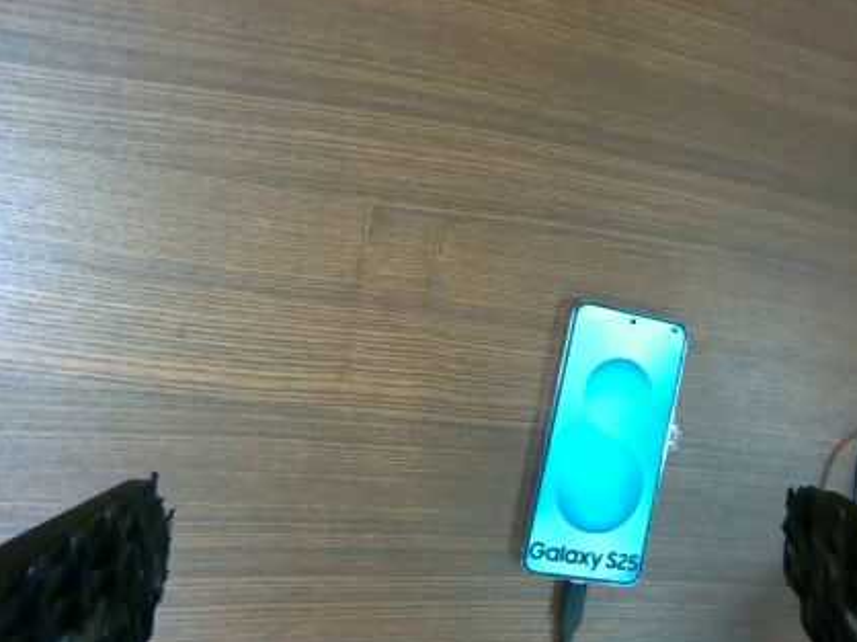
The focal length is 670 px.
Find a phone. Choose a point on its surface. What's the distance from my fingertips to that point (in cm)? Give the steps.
Where the fingertips would meet: at (482, 520), depth ≈ 9.5 cm
Phone: at (626, 345), depth ≈ 36.2 cm
Forward = object depth - fingertip depth = 36.2 - 9.5 = 26.7 cm
Right of the fingertips ≈ 7.5 cm
Down from the fingertips ≈ -0.1 cm
Total distance = sqrt(forward^2 + right^2 + down^2) = sqrt(26.7^2 + 7.5^2 + (-0.1)^2) = 27.7 cm
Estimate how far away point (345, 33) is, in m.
0.331
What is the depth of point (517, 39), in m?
0.357
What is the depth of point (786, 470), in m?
0.400
